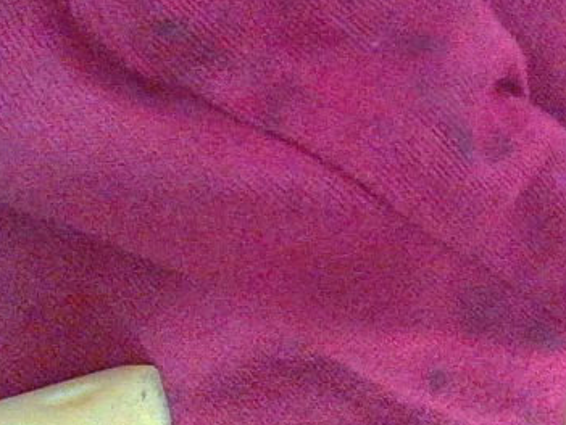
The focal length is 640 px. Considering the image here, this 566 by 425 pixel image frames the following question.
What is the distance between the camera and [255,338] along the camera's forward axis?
10.1 cm

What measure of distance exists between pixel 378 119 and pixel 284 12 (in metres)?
0.021

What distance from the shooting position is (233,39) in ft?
0.293

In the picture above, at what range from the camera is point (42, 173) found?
0.087m

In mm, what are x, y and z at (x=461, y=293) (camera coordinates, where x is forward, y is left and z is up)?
(104, -30, -14)

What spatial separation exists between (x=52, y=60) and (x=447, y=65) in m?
0.056

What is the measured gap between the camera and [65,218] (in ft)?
0.299

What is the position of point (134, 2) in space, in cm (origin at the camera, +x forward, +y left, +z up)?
(8.5, 2.0, 2.8)

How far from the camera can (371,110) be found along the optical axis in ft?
0.312

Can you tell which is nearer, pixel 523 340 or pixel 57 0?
pixel 57 0

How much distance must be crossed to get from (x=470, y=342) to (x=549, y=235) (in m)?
0.023

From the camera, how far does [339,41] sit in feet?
0.303

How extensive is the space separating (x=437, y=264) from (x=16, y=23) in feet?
0.231

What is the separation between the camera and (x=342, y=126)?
9.5 centimetres

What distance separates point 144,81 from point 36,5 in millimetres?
16

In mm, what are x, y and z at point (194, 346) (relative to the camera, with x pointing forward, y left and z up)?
(99, 13, -20)

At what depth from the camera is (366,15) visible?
91 mm

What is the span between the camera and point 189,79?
0.090 m

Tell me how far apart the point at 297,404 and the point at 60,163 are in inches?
2.01

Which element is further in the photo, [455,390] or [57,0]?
[455,390]
